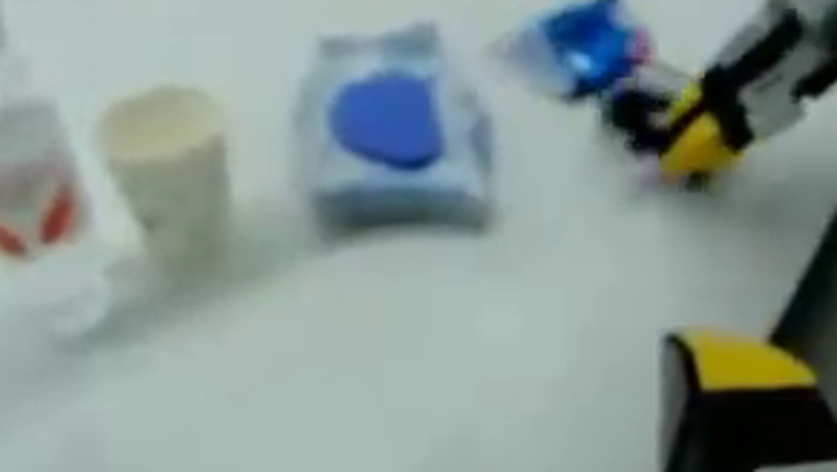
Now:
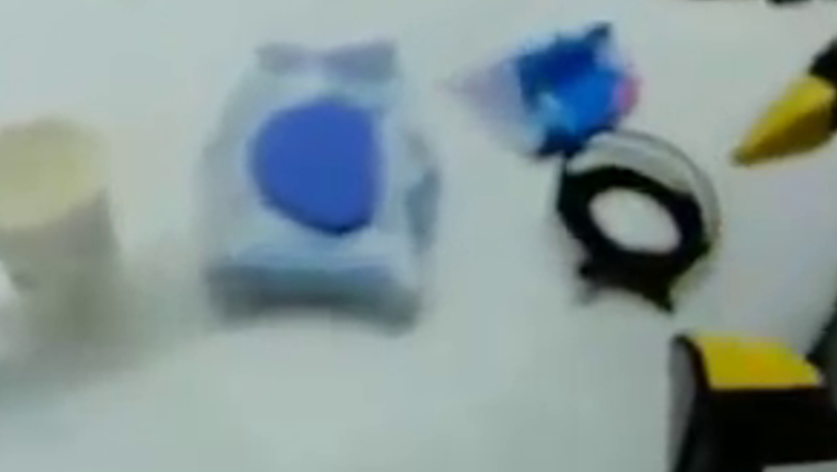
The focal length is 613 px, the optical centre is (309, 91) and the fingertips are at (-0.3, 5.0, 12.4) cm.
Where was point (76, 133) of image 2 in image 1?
[193, 93]
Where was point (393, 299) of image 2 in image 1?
[469, 211]
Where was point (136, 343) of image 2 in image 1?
[251, 271]
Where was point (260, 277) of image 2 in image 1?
[355, 202]
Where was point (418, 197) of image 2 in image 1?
[478, 134]
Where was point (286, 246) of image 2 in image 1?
[373, 178]
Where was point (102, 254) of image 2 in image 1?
[222, 193]
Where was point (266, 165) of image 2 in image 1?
[344, 123]
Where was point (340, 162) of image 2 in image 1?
[407, 115]
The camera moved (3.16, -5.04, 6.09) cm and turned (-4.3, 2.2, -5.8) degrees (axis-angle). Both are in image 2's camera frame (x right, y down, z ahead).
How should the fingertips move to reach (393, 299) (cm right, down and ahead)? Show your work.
Match in image 1: (469, 211)
Lens distortion: small
With the camera's turn undone = (469, 211) rotated by (4.3, -2.2, 5.8) degrees = (432, 177)
Parallax in y = 177 - 299 = -122 px
Pixels from centre = 177 - 91 = 86 px
Depth = (focal length * move down - pixels from centre * move ahead) / parallax = (613 * (-5.04) - 86 * 6.09) / (-122) = (-3089.52 - 523.74) / (-122) = -3613.26 / (-122) = 29.6 cm
Right of the camera: about 4.2 cm
Down from the camera: about 10.6 cm
From the fingertips = (right, down, depth) - fingertips = (4.2, 10.6, 29.6) - (-0.3, 5.0, 12.4) = (4.5, 5.6, 17.2) cm
If I closed now, would that point be between the fingertips? no
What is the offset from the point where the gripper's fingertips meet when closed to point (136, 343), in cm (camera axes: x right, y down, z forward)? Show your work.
Match in image 1: (251, 271)
Lens distortion: too large to triangulate
Estimated depth: about 26.4 cm
Right of the camera: about -8.2 cm
Down from the camera: about 11.9 cm
From the fingertips = (right, down, depth) - fingertips = (-8.2, 11.9, 26.4) - (-0.3, 5.0, 12.4) = (-7.9, 6.9, 14.0) cm
If I closed now, would that point be between the fingertips? no
